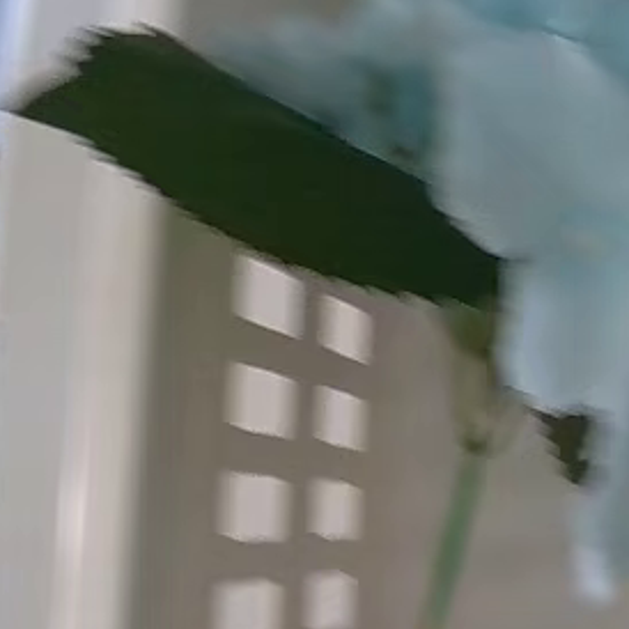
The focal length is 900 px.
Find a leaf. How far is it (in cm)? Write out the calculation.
Pixel: (244, 164)
Endpoints: (74, 66), (485, 300)
Span in pixels = √((485 - 74)² + (300 - 66)²) = 473 px
Actual span ≈ 8.2 cm
Depth = focal length · actual span / span in pixels = 900 · 8.2 / 473 = 15.6 cm
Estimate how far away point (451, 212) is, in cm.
15.2
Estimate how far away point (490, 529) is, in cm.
25.9
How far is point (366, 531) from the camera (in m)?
0.267
